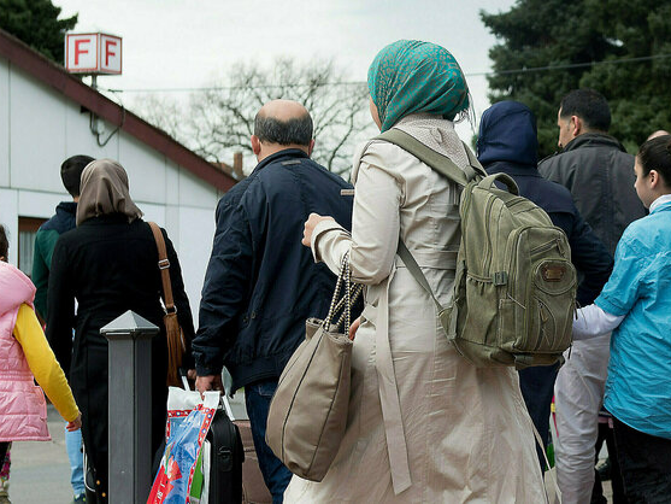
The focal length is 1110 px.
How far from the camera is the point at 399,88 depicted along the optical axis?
3.43 metres

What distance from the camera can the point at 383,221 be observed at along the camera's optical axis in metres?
3.24

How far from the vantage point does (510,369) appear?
11.2 ft

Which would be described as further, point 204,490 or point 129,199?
point 129,199

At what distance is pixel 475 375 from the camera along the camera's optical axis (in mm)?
3287

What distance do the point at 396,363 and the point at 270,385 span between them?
48.1 inches

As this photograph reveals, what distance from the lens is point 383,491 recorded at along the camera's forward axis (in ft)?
10.7

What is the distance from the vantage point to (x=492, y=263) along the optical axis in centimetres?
305

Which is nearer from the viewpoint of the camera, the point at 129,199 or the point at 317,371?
the point at 317,371

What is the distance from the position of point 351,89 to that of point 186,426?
128ft

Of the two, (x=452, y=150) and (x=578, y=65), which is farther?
(x=578, y=65)

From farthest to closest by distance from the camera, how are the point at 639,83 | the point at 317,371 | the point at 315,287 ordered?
the point at 639,83 → the point at 315,287 → the point at 317,371

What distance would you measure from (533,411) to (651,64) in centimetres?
3868

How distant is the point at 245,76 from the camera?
144ft

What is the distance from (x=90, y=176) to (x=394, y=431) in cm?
285

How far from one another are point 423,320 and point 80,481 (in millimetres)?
4348

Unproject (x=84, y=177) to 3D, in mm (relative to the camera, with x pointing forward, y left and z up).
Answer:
(5607, 1256, 372)

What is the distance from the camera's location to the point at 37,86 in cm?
1624

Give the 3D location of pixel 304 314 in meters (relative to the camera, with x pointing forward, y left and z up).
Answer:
(4.38, 0.12, -0.24)

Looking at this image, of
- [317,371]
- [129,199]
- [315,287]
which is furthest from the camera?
[129,199]

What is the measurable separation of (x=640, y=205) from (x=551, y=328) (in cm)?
278

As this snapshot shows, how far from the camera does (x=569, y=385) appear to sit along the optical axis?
5.24 m

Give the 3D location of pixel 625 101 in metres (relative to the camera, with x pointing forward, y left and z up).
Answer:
(40.00, -10.50, 5.42)
